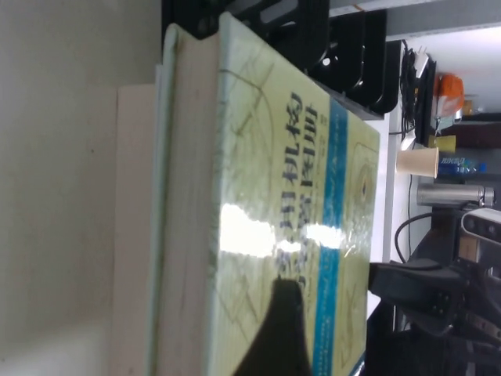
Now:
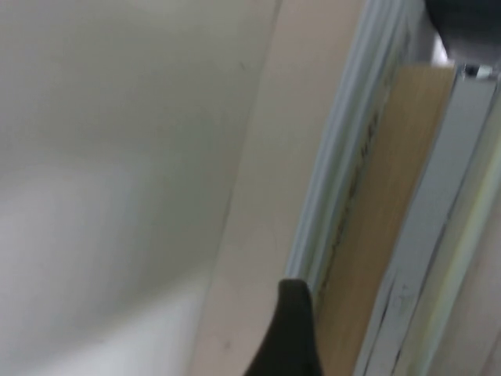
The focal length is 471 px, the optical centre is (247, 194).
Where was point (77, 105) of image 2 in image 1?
out of view
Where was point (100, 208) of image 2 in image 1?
out of view
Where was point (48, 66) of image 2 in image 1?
out of view
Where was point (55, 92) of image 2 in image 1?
out of view
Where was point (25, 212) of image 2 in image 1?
out of view
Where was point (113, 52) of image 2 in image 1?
out of view
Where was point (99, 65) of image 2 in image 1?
out of view
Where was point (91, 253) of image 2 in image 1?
out of view
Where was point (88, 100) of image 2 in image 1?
out of view
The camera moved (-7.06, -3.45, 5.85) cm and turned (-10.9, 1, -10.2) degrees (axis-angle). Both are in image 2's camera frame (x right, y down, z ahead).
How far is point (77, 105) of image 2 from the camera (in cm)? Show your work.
Same point in image 1: out of view, so can't triangulate
Depth ≈ 10.6 cm
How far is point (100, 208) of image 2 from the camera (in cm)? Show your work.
Same point in image 1: out of view, so can't triangulate
Depth ≈ 12.2 cm
